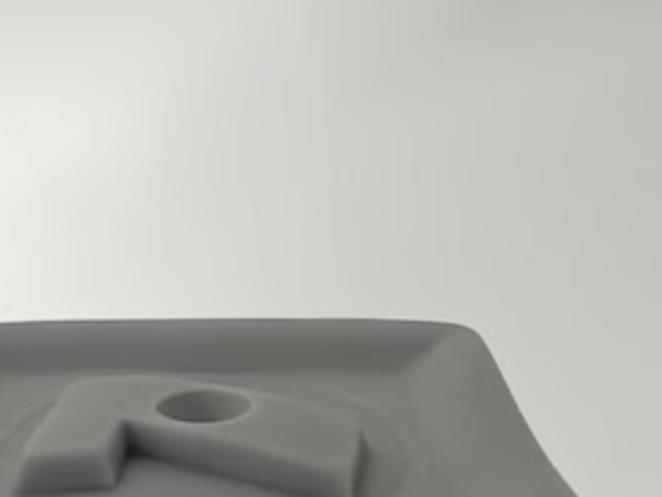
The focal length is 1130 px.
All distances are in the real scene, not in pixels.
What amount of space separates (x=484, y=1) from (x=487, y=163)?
0.115 feet

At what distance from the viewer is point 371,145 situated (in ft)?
0.835

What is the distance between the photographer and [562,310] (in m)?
0.268

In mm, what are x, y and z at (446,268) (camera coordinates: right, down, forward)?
(26, 5, 263)

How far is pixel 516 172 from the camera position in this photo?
25.9 cm

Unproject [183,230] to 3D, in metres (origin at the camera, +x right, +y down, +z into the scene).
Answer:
(-0.033, -0.004, 0.255)

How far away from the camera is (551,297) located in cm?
26.6

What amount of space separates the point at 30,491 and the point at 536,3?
19.3cm

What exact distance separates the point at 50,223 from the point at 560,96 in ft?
0.383

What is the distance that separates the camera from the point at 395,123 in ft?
0.833

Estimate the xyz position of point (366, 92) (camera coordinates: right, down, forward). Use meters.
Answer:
(0.008, -0.034, 0.252)

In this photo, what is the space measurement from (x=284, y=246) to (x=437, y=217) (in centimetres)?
3.5

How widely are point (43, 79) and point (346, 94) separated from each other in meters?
0.066

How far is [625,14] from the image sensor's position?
253 millimetres

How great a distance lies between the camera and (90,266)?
0.838 ft

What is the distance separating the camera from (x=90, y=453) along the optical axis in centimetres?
8.4

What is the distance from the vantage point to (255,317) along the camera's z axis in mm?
260

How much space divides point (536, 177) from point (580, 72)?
0.024 m
